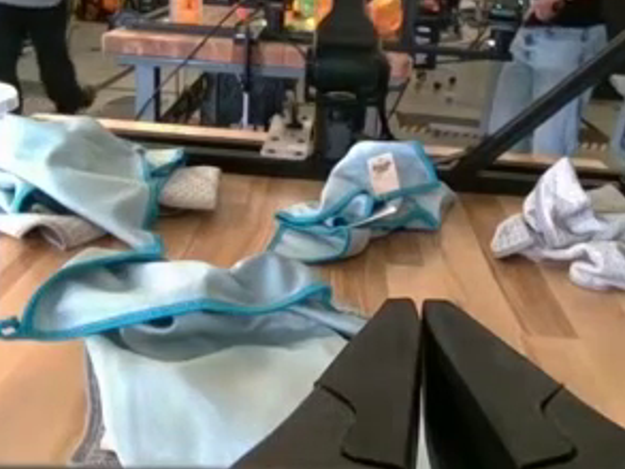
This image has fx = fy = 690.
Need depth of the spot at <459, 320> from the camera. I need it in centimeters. 9 cm
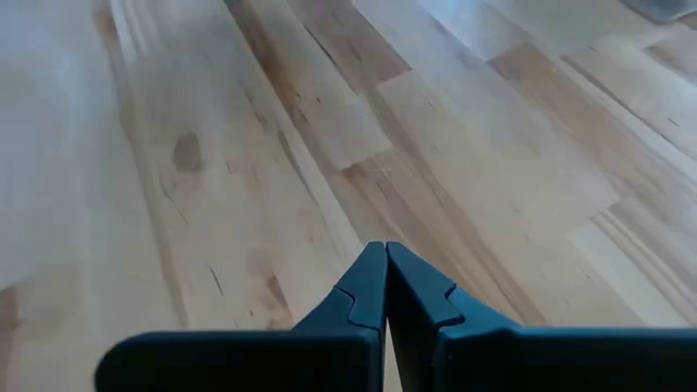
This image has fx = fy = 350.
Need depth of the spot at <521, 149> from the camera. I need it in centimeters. 20 cm
